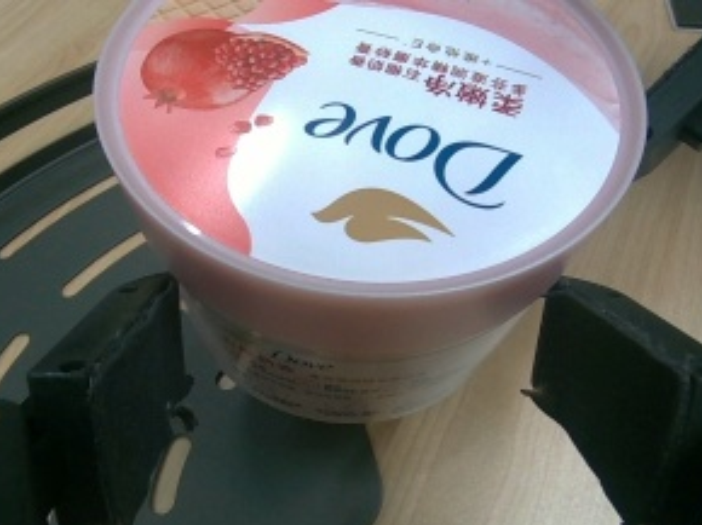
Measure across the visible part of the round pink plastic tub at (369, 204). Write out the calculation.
True size ≈ 6.5 cm
Opposite edges: (136, 210), (611, 210)
Size in pixels = 611 - 136 = 475 px
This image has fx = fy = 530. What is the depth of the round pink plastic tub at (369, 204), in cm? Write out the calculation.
Depth = focal length × true size / size in pixels = 530 × 6.5 / 475 = 7.3 cm
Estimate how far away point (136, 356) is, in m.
0.075
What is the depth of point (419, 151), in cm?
7.5
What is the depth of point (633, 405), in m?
0.070
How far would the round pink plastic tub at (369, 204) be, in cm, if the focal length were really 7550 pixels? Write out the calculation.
Depth = focal length × true size / size in pixels = 7550 × 6.5 / 475 = 103.3 cm
